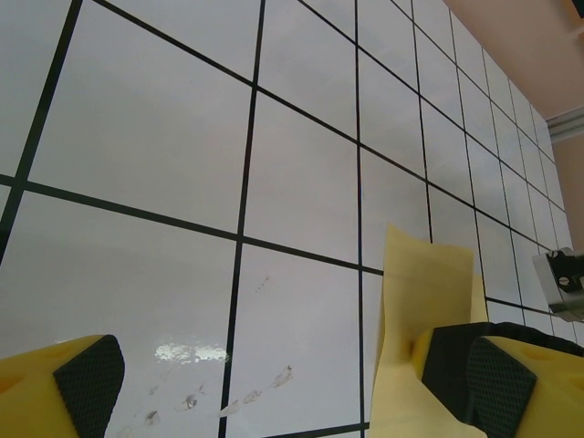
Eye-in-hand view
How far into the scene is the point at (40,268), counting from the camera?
Along the camera's viewing axis, the point at (40,268) is 136mm out.
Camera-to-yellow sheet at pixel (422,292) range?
The estimated depth of the yellow sheet at pixel (422,292) from the camera is 299mm.
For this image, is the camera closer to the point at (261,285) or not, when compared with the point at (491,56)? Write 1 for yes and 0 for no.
1
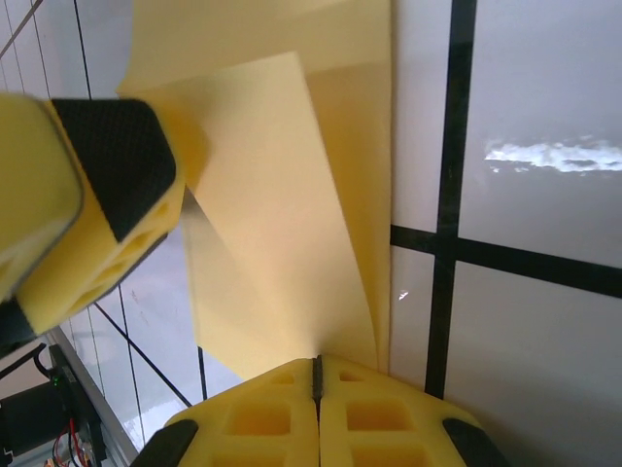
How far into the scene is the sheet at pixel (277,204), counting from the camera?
Along the camera's viewing axis, the sheet at pixel (277,204) is 89mm out.
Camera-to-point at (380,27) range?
The estimated depth of the point at (380,27) from the camera is 65mm.
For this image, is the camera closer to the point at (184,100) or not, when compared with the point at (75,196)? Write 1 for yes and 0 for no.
0
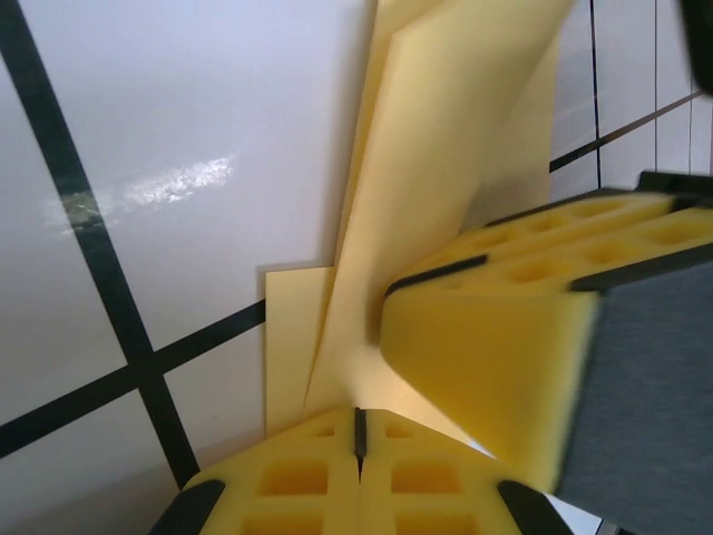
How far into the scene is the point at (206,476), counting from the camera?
Along the camera's viewing axis, the point at (206,476) is 66mm out.
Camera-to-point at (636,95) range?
The estimated depth of the point at (636,95) from the camera is 223mm.
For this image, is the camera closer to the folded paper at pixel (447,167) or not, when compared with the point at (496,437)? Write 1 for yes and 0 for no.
0
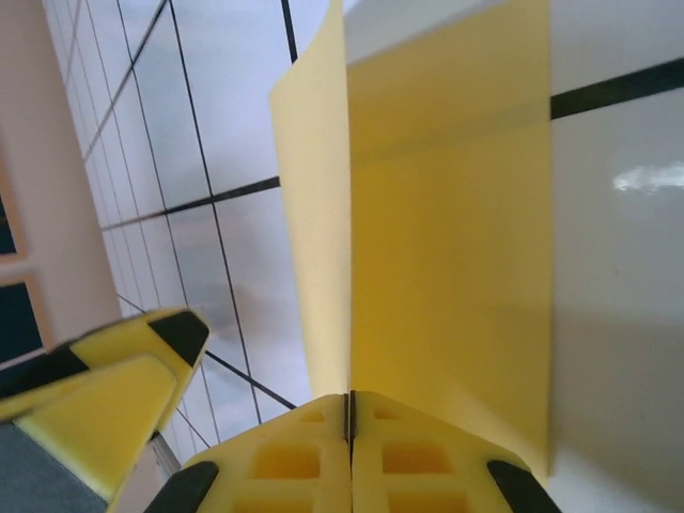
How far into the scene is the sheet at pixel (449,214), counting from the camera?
Along the camera's viewing axis, the sheet at pixel (449,214) is 95mm out.
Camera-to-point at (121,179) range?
The estimated depth of the point at (121,179) from the camera is 404mm.
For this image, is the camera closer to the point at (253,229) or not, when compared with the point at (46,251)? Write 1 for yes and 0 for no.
1
